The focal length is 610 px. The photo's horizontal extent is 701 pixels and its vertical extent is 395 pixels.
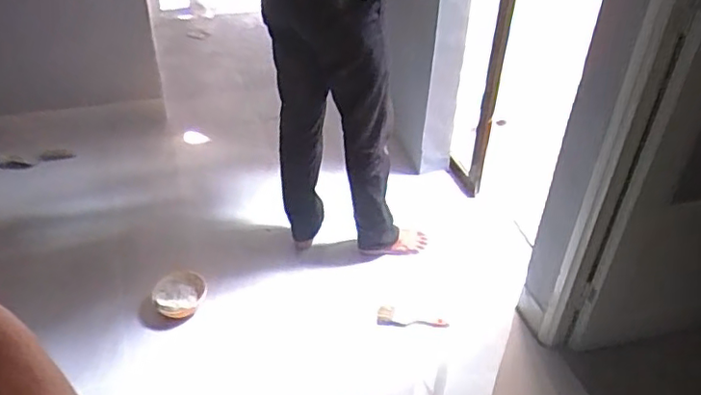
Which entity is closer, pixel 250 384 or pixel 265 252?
pixel 250 384

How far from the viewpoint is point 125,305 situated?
1735 mm

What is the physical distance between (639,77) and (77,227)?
1.75m

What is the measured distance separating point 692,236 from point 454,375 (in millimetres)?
697

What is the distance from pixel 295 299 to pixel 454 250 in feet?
1.87

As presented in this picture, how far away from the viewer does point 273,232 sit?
2021mm

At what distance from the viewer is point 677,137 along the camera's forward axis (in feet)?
4.66

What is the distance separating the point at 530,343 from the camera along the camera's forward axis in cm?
175.1

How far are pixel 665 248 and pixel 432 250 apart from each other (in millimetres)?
695

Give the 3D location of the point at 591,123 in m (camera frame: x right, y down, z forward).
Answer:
(0.597, -0.182, 1.514)

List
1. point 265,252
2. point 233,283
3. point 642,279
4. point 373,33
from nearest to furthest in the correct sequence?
1. point 373,33
2. point 642,279
3. point 233,283
4. point 265,252

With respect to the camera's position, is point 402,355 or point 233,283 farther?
point 233,283

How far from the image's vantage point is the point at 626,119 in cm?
143.6

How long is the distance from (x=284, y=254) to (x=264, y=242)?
0.265ft

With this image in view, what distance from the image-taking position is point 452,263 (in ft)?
6.43

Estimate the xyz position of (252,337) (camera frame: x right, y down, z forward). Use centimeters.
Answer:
(-27.1, 38.9, 170.0)

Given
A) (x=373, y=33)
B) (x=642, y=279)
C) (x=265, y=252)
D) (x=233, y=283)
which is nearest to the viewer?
(x=373, y=33)

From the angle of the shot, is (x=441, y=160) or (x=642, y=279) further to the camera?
(x=441, y=160)

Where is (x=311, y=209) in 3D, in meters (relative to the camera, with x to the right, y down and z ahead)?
(-0.125, 0.039, 1.960)

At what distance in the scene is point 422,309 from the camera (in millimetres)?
1769

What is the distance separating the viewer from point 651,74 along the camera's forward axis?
1.33 m

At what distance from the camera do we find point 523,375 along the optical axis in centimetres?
174.0

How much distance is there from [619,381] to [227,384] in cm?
104.0
